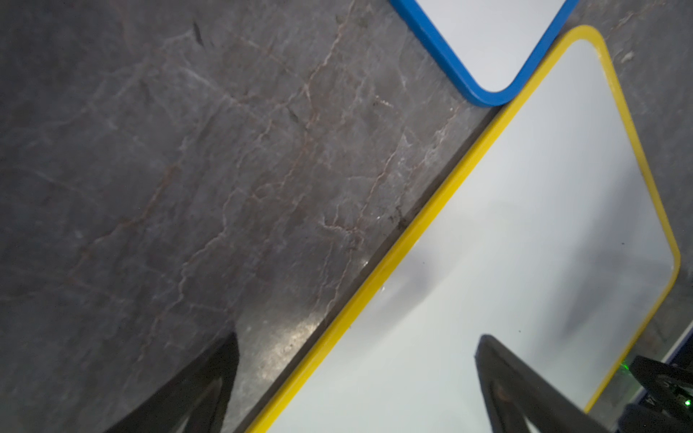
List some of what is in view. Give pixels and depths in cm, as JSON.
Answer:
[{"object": "board", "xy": [506, 243], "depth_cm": 12.6}]

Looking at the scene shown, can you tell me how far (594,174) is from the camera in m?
0.14

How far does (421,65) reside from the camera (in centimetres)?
9.9

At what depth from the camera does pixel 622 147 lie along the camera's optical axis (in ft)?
0.46

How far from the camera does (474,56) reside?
102mm

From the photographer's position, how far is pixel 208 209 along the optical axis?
8.6cm

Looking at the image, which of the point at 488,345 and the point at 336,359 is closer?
the point at 488,345

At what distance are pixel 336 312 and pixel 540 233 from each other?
11.6cm

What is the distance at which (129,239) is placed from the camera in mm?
81

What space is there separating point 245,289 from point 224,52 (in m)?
0.08

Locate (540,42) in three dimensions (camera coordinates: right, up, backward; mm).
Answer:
(87, 73, -110)

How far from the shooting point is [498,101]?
109 mm

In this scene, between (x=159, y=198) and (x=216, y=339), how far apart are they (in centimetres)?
5.3

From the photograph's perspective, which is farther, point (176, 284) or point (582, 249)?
point (582, 249)

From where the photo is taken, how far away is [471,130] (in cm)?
11.1

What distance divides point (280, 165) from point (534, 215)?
0.13 meters

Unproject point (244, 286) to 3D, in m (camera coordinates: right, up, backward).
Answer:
(-0.040, -0.027, -0.094)

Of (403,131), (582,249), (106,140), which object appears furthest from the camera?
(582,249)
